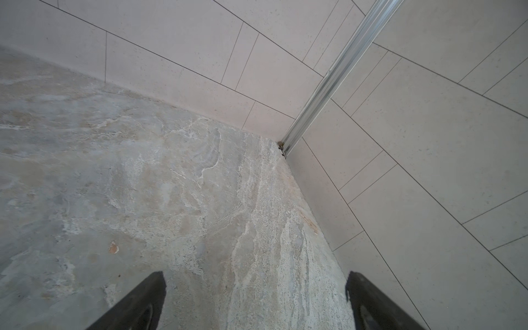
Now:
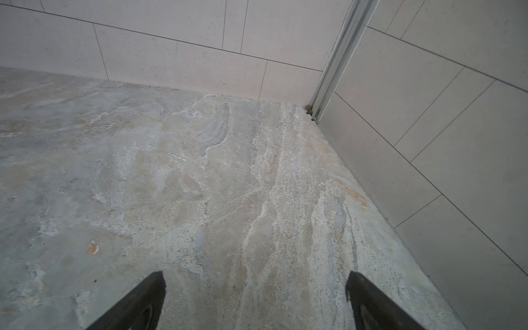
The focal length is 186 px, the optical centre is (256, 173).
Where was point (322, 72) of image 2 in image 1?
[294, 119]
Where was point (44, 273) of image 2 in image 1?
[73, 266]
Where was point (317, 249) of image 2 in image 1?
[283, 262]
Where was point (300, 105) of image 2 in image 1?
[274, 141]
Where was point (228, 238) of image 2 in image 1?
[221, 248]
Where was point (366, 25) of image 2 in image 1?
[330, 98]
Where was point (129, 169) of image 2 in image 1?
[137, 180]
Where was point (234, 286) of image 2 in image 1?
[226, 286]
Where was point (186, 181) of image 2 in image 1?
[186, 197]
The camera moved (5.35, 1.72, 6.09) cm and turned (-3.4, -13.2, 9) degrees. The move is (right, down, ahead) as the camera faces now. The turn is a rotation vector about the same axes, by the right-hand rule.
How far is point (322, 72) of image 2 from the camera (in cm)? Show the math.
In image 1: (294, 119)
Lens distortion: small, but non-square pixels can throw off triangulation
Depth by eye ~ 43.2 cm
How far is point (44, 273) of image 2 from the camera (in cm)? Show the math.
In image 1: (73, 266)
Lens distortion: small, but non-square pixels can throw off triangulation
Depth by eye ~ 13.8 cm
